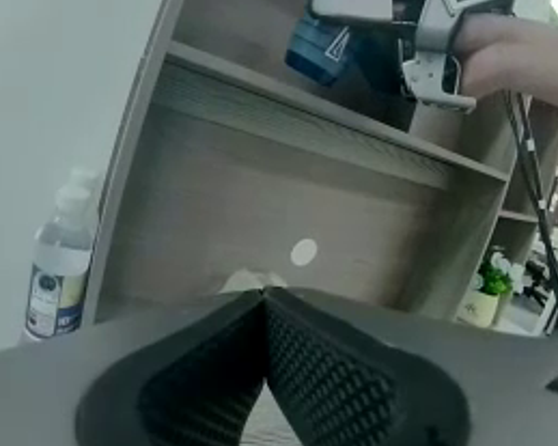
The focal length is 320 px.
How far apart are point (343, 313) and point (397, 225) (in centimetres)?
59.7

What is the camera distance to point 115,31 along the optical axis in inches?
12.25

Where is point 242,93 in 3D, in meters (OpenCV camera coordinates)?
(-0.049, -0.167, 0.398)

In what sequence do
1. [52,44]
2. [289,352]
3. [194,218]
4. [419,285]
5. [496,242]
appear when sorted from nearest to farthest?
[289,352]
[52,44]
[194,218]
[419,285]
[496,242]

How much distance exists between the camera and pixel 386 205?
61.2 centimetres

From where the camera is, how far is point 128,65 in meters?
0.33

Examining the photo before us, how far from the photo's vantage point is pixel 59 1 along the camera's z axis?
0.889 ft

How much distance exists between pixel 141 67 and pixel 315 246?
0.40 metres

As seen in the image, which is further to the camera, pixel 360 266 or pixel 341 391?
pixel 360 266

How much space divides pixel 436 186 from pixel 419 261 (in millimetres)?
177

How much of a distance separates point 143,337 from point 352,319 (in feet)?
0.17

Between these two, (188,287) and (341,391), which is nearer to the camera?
(341,391)

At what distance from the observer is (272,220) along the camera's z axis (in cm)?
51.5

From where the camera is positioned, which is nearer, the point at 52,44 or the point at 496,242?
the point at 52,44

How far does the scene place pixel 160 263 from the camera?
0.47 m

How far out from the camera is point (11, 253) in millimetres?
368

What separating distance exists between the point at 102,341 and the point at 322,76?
1.012 feet

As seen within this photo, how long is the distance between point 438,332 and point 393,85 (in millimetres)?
310

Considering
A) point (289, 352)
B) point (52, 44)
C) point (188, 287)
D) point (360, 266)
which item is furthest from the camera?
point (360, 266)

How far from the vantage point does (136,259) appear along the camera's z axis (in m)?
0.45

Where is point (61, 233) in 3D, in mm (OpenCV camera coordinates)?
(-211, 21, 291)

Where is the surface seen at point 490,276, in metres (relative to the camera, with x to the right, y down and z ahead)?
(0.494, 0.152, 0.725)

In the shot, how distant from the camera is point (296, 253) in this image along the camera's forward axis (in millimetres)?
563
